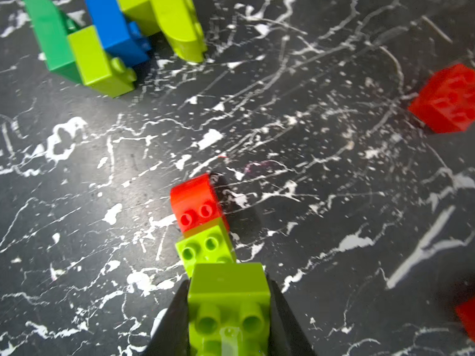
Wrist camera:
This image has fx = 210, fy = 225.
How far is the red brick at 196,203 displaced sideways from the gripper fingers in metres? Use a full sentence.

Centering the tool tip on the red brick at 196,203 calls for a sideways translation of 0.027 m to the left.

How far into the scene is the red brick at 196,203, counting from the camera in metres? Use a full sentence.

From the viewpoint of this photo, the red brick at 196,203 is 0.152 m away.

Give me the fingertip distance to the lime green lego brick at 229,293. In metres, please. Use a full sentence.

Right now, the lime green lego brick at 229,293 is 0.020 m from the gripper tips.

